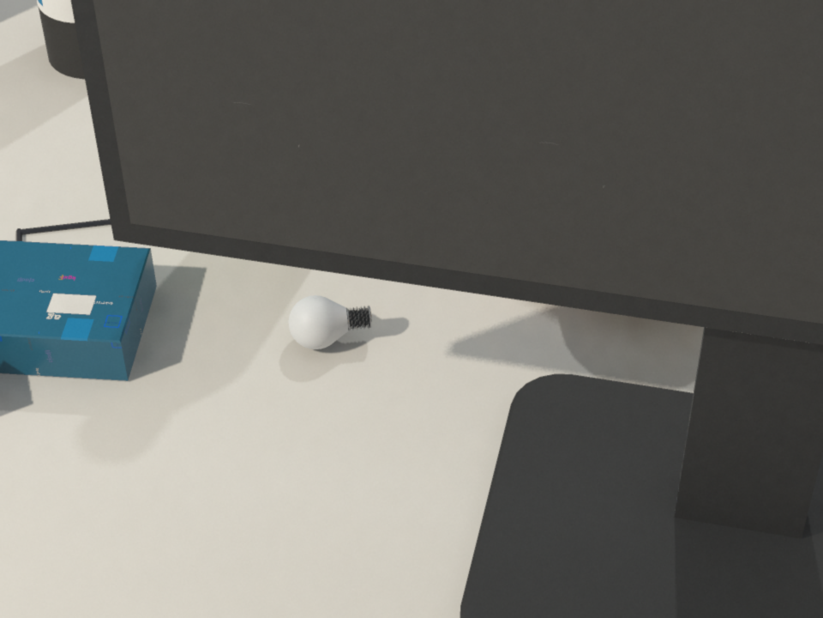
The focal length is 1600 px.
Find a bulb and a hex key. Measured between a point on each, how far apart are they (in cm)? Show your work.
Bulb: at (324, 321), depth ≈ 77.9 cm
Hex key: at (60, 227), depth ≈ 86.2 cm
Offset across the image ≈ 15.5 cm
Depth offset = 86.2 - 77.9 = 8.3 cm
Distance = sqrt(offset across the image^2 + depth offset^2) = sqrt(15.5^2 + 8.3^2) = 17.6 cm
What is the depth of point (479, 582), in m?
0.68
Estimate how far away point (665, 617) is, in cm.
66.5
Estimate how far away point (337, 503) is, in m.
0.72
